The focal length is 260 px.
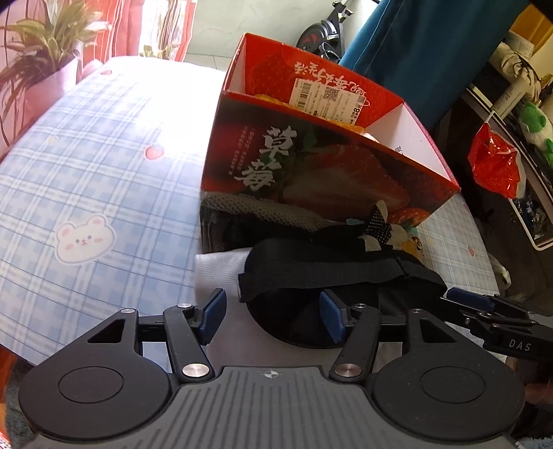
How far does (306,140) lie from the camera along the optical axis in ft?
0.724

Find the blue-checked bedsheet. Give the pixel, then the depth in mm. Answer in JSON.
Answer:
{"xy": [86, 166], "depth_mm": 241}

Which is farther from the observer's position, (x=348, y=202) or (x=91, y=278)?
(x=348, y=202)

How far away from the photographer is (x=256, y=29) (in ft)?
4.925

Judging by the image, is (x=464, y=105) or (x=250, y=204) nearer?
(x=250, y=204)

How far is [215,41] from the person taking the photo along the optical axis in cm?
151.0

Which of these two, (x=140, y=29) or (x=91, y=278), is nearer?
(x=91, y=278)

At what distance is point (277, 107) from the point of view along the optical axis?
19.4 centimetres

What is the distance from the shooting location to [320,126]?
207 millimetres

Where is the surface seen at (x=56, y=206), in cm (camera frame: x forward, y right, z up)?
(20.4, -23.1, 2.9)

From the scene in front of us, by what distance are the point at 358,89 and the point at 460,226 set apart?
1.231 ft

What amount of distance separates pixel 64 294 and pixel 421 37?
0.724m

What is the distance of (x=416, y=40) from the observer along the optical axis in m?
0.376

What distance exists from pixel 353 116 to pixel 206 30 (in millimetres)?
1738

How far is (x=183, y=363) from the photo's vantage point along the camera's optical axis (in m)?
0.061

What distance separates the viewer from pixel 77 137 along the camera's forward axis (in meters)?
0.255

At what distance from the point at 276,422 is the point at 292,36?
2.220m

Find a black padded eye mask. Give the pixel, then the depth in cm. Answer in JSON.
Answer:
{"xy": [332, 273], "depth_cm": 16.9}

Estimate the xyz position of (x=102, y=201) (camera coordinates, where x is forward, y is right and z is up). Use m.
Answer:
(0.230, -0.180, 0.034)
